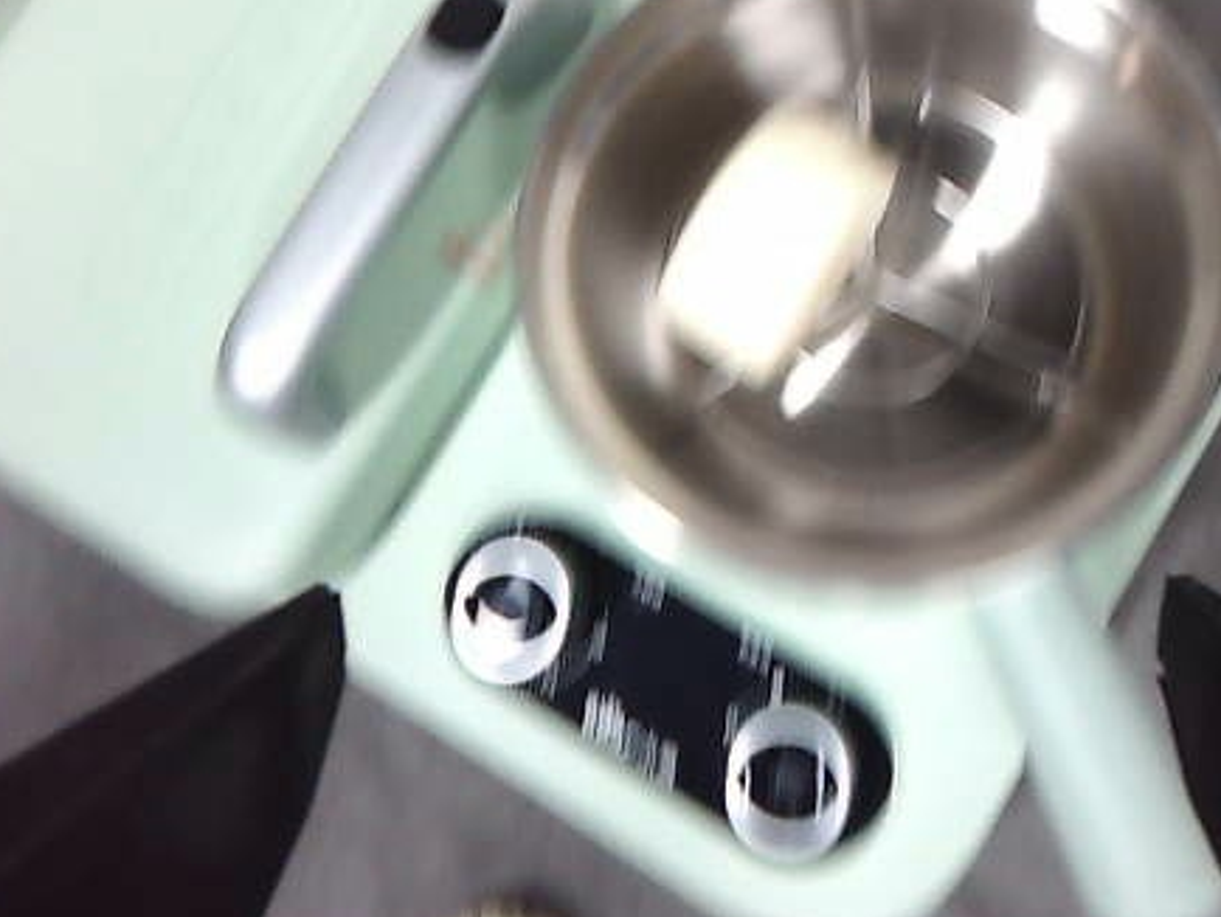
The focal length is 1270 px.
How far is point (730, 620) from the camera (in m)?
0.344
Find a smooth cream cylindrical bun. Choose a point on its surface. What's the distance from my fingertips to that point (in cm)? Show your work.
Where the fingertips would meet: at (761, 624), depth ≈ 12.3 cm
Smooth cream cylindrical bun: at (789, 212), depth ≈ 28.7 cm
Forward = object depth - fingertip depth = 28.7 - 12.3 = 16.4 cm
Right of the fingertips ≈ 0.8 cm
Down from the fingertips ≈ -5.4 cm
Distance = √(forward² + right² + down²) = √(16.4² + 0.8² + (-5.4)²) = 17.3 cm
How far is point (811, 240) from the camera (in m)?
0.288
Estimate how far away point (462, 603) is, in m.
0.335
